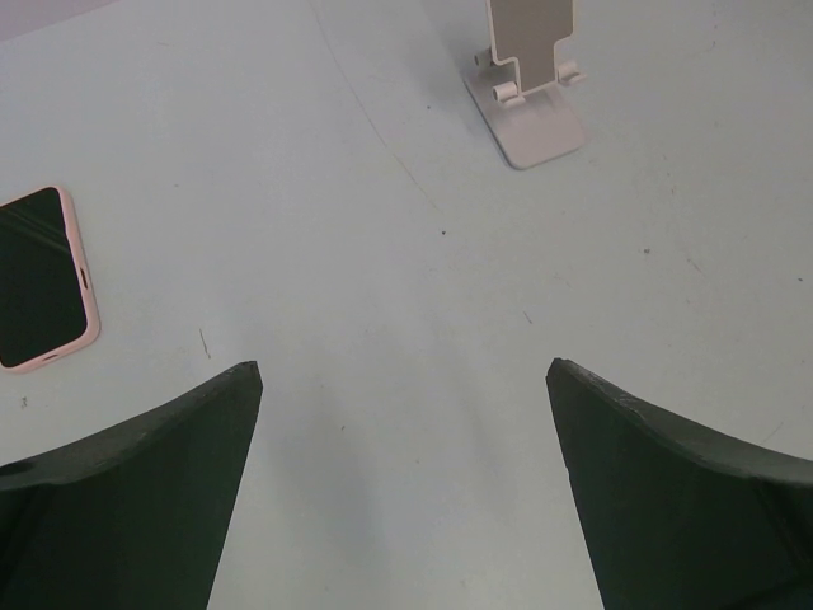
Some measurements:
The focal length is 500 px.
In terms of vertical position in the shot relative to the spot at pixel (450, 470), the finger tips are further up.
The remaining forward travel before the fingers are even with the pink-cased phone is 220 mm.
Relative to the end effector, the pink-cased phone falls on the left.
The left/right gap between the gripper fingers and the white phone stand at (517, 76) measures 81 mm right.
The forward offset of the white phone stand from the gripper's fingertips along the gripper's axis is 279 mm.
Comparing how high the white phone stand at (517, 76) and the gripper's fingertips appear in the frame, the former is higher.
